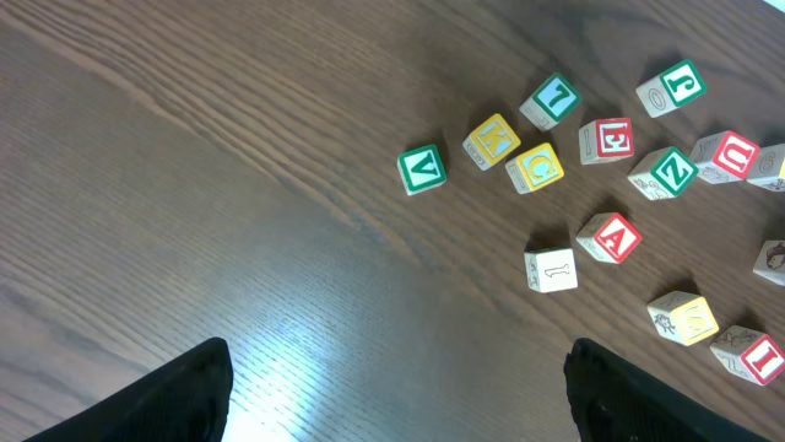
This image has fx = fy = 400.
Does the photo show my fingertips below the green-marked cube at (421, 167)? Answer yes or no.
yes
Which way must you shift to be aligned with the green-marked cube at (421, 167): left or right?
right
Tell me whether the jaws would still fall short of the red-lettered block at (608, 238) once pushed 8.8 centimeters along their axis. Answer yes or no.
yes
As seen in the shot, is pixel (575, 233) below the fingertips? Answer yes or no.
no
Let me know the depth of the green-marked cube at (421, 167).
30.4 centimeters
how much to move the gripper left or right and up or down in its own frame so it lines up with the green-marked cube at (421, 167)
right: 2.0 centimeters, down: 2.5 centimeters
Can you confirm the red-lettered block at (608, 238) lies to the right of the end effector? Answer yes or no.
yes
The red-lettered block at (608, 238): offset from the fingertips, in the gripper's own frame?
right: 16.5 centimeters, down: 7.4 centimeters, forward: 19.9 centimeters
